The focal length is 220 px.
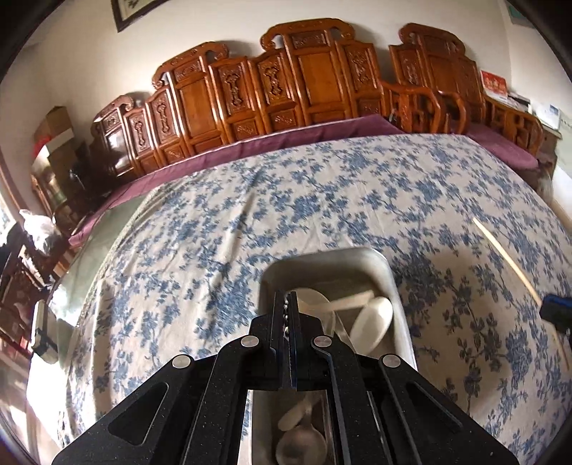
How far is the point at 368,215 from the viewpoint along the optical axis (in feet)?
1.029

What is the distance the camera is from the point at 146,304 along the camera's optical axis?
28.5 centimetres

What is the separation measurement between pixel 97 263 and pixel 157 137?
41.84 inches

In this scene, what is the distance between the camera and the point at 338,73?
887 mm

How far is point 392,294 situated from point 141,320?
33.1 cm

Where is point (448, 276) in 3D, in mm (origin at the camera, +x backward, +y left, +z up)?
(-210, -196, -40)

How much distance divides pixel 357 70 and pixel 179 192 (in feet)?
3.581

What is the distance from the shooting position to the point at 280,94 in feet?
3.208

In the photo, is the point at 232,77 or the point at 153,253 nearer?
the point at 153,253

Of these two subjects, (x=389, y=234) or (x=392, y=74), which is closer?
(x=389, y=234)

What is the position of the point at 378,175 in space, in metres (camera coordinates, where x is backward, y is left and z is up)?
(-0.384, -0.178, 0.130)

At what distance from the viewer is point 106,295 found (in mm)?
311

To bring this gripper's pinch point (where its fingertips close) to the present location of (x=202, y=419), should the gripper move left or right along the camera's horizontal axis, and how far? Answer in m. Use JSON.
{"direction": "left", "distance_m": 0.021}

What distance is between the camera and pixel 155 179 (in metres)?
1.067

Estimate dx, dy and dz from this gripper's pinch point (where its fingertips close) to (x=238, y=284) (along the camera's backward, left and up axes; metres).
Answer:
(-0.146, 0.060, -0.019)

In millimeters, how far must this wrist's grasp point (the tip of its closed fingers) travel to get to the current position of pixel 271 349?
52

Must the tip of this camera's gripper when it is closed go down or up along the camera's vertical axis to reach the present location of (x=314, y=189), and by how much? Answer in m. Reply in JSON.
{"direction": "up", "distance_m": 0.134}

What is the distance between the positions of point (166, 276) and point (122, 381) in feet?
0.612

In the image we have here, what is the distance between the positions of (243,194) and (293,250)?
0.198 m

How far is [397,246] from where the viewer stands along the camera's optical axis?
10.29 inches

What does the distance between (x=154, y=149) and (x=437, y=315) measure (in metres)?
1.563

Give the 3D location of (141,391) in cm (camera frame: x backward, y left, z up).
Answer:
(-4.6, 4.5, -4.6)

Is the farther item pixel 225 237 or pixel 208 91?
pixel 208 91

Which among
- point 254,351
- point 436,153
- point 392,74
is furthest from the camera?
point 392,74

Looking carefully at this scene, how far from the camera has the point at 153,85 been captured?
916mm

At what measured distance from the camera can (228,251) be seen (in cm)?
32.3

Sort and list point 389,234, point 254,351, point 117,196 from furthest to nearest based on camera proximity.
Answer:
point 117,196
point 389,234
point 254,351
